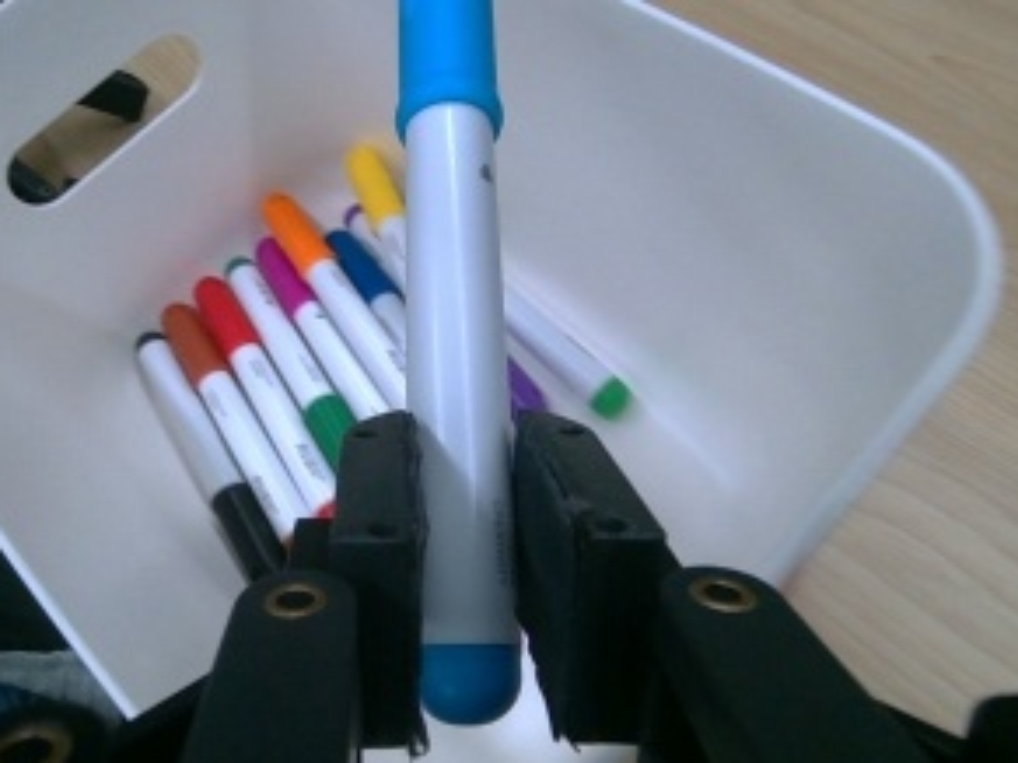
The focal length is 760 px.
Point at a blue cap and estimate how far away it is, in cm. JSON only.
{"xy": [449, 64], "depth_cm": 13.2}
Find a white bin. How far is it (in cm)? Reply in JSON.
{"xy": [883, 211], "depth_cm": 16.1}
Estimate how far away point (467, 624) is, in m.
0.095
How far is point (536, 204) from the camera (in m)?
0.278
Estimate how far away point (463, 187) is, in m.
0.125
